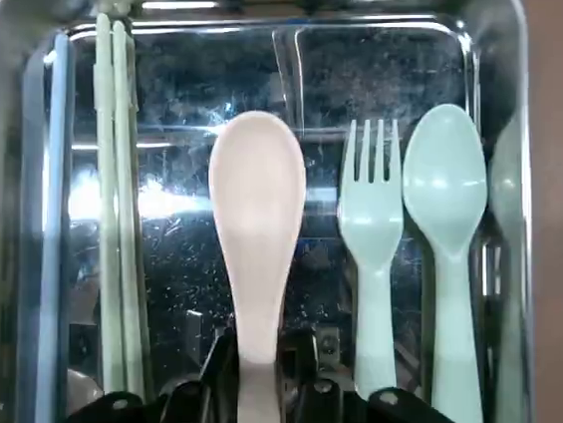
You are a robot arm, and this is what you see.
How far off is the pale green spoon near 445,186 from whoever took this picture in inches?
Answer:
5.8in, roughly.
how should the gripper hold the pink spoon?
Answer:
Close the jaws gently on its handle so the smooth surface doesn't slip or twist.
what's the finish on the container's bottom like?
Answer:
It's shiny and reflective, with bright glare and small specks or smudges.
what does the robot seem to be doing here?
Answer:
picking up or placing cutlery
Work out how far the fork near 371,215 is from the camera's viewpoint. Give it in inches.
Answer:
Depth: 5.9in.
